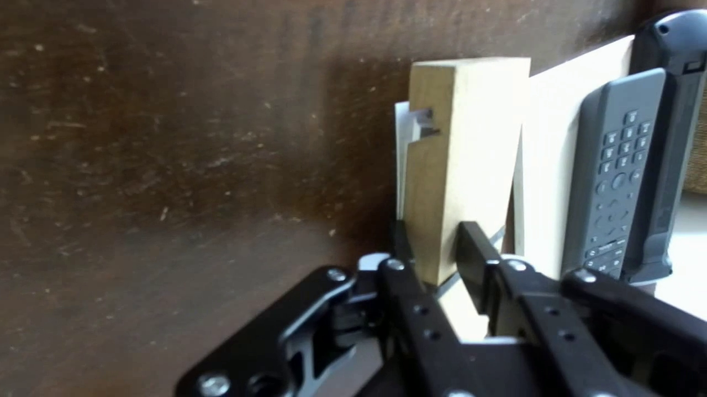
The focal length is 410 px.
### For this image, is pixel (189, 322) less than 2.9 inches away from the camera? Reply YES or NO.
NO.

### For this image, is pixel (374, 350) less than 6 inches away from the camera? Reply YES or NO.
NO.

### For this image, is pixel (251, 208) less than 4 inches away from the camera? Reply YES or NO.
NO.

